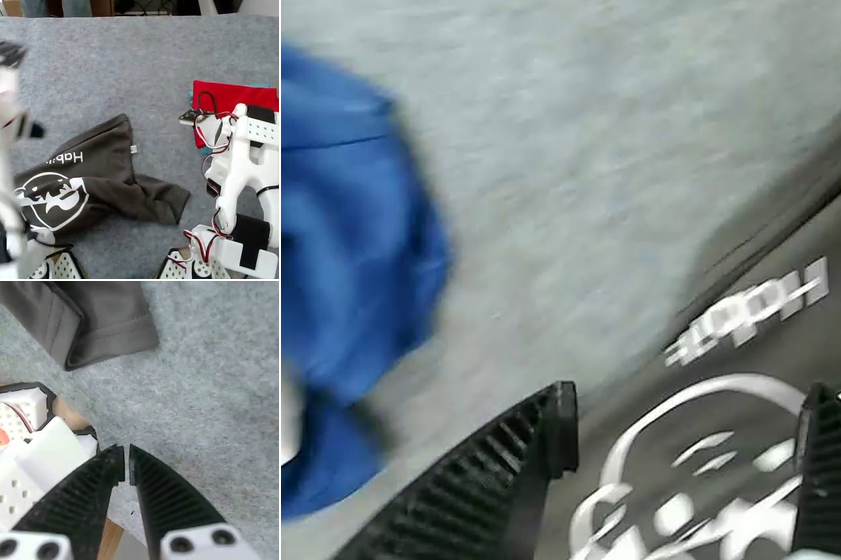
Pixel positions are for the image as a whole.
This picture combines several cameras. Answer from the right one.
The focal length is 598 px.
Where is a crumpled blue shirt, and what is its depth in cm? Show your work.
Pixel: (316, 190)
Edge pixels: (323, 62), (323, 508)
Apparent size = 508 - 62 = 446 px
True size ≈ 19.0 cm
Distance = focal length · true size / apparent size = 598 · 19.0 / 446 = 25.5 cm
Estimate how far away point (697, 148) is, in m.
0.253
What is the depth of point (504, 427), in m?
0.115
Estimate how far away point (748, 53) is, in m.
0.247
